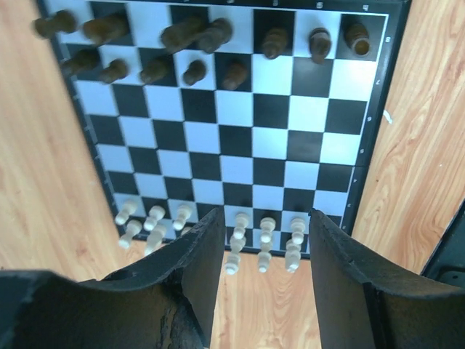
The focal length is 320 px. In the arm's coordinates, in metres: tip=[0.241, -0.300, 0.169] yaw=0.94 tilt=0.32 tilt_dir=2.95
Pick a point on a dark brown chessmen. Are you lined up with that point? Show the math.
Dark brown chessmen: pixel (53, 25)
Where the gripper would land: (291, 105)
Offset right in the image ≈ -0.180 m
Offset up in the image ≈ 0.059 m
Image right, in the arm's axes = (cos(yaw), sin(yaw)) = (cos(0.94), sin(0.94)) = (0.590, 0.808)
Image up, in the arm's axes = (-sin(yaw), cos(yaw)) = (-0.808, 0.590)
Move = offset right × image right + offset up × image up = -0.180 × (0.590, 0.808) + 0.059 × (-0.808, 0.590) = (-0.154, -0.111) m
Target = tip + move = (0.241, -0.300) + (-0.154, -0.111) = (0.087, -0.411) m
Distance to move = √((-0.154)² + (-0.111)²) = 0.190 m
Lined up (within 0.02 m)? 0.190 ≥ 0.02, so no
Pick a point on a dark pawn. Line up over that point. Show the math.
Dark pawn: pixel (113, 73)
Where the gripper would land: (291, 105)
Offset right in the image ≈ -0.141 m
Offset up in the image ≈ 0.026 m
Image right, in the arm's axes = (cos(yaw), sin(yaw)) = (cos(0.94), sin(0.94)) = (0.590, 0.808)
Image up, in the arm's axes = (-sin(yaw), cos(yaw)) = (-0.808, 0.590)
Move = offset right × image right + offset up × image up = -0.141 × (0.590, 0.808) + 0.026 × (-0.808, 0.590) = (-0.104, -0.099) m
Target = tip + move = (0.241, -0.300) + (-0.104, -0.099) = (0.137, -0.399) m
Distance to move = √((-0.104)² + (-0.099)²) = 0.144 m
Lined up already (within 0.02 m)? 0.144 ≥ 0.02, so no
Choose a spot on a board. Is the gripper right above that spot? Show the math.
Board: pixel (259, 149)
Where the gripper would land: (291, 105)
Offset right in the image ≈ -0.028 m
Offset up in the image ≈ -0.046 m
Image right, in the arm's axes = (cos(yaw), sin(yaw)) = (cos(0.94), sin(0.94)) = (0.590, 0.808)
Image up, in the arm's axes = (-sin(yaw), cos(yaw)) = (-0.808, 0.590)
Move = offset right × image right + offset up × image up = -0.028 × (0.590, 0.808) + (-0.046) × (-0.808, 0.590) = (0.021, -0.050) m
Target = tip + move = (0.241, -0.300) + (0.021, -0.050) = (0.262, -0.350) m
Distance to move = √(0.021² + (-0.050)²) = 0.054 m
Lined up (within 0.02 m)? 0.054 ≥ 0.02, so no
